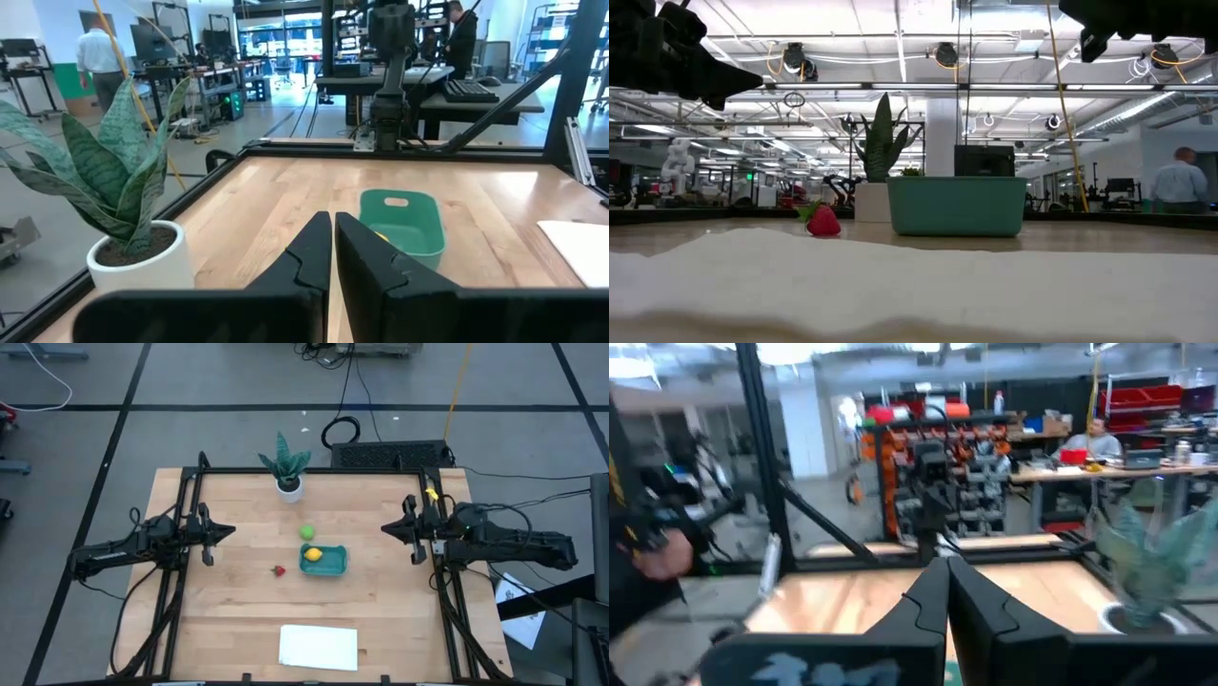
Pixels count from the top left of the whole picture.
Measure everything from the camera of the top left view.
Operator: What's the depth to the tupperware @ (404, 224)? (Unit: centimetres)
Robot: 45.7
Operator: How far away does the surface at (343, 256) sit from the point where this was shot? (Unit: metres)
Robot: 0.092
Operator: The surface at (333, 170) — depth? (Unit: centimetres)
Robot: 69.1
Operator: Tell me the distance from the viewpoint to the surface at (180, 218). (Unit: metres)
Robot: 0.522
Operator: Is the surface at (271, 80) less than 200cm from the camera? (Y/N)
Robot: N
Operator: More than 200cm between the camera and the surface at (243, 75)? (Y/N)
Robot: Y
